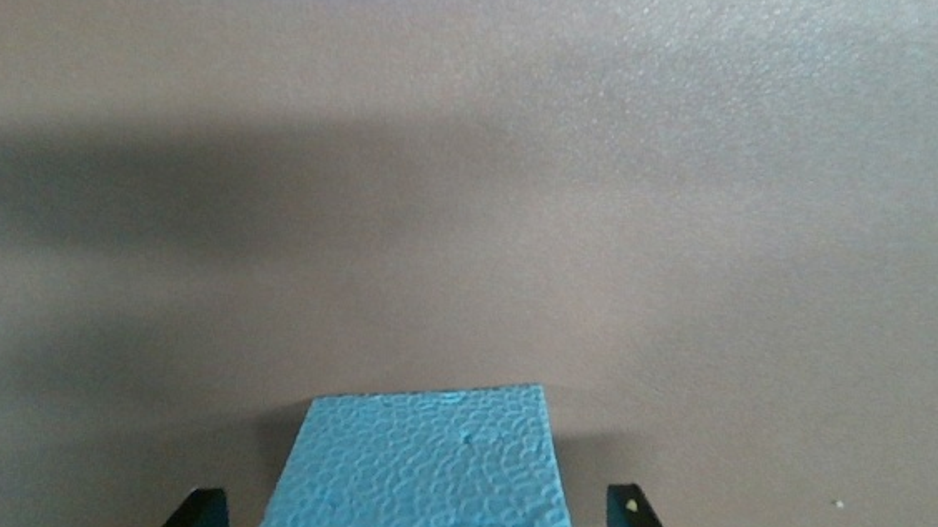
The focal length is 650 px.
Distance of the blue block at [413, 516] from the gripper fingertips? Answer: approximately 0.046 m
